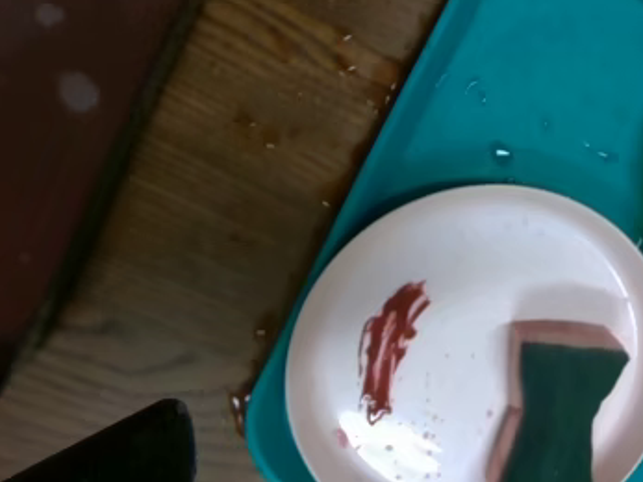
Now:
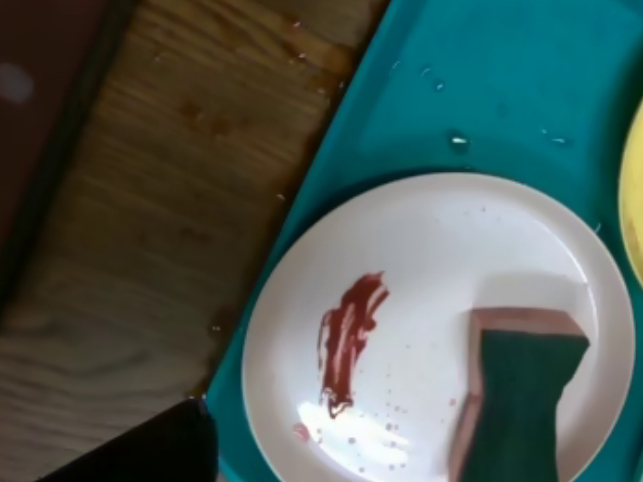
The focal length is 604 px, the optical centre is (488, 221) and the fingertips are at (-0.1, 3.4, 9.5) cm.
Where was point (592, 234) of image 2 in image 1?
[633, 249]
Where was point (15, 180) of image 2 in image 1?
[78, 185]
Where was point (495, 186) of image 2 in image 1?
[538, 199]
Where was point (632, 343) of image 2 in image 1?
out of view
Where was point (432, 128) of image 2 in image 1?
[477, 141]
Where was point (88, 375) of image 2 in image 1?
[139, 374]
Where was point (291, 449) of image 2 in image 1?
[330, 454]
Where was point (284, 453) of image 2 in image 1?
[323, 457]
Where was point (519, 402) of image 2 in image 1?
[557, 415]
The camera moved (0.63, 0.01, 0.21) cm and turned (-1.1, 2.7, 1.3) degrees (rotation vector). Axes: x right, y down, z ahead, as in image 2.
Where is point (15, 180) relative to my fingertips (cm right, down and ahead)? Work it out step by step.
In image 1: (78, 185)
Lens distortion: small
With the camera's turn undone = (78, 185) rotated by (1.1, -2.7, -1.3) degrees = (34, 182)
Shift in x = 34 - 15 = 19 px
Pixels from centre = 34 - 488 = -454 px
Depth = (focal length · move right - pixels from centre · move ahead) / shift = (604 · 0.63 - (-454) · 0.21) / 19 = (380.52 - (-95.34)) / 19 = 475.86 / 19 = 25.0 cm
Right of the camera ≈ -19.8 cm
Down from the camera ≈ -1.7 cm
From the fingertips = (right, down, depth) - fingertips = (-19.8, -1.7, 25.0) - (-0.1, 3.4, 9.5) = (-19.7, -5.1, 15.5) cm
Would closing now pinch that exact spot? no
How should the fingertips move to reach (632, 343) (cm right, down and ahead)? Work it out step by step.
In image 1: out of view, so can't triangulate
Estimated depth ≈ 30.3 cm
Right of the camera = (x - centre x) · depth / focal length = (632 - 488) · 30.3 / 604 = 7.2 cm
Down from the camera = (y - centre y) · depth / focal length = (343 - 221) · 30.3 / 604 = 6.1 cm
From the fingertips = (right, down, depth) - fingertips = (7.2, 6.1, 30.3) - (-0.1, 3.4, 9.5) = (7.3, 2.7, 20.8) cm
Would closing now pinch that exact spot? no
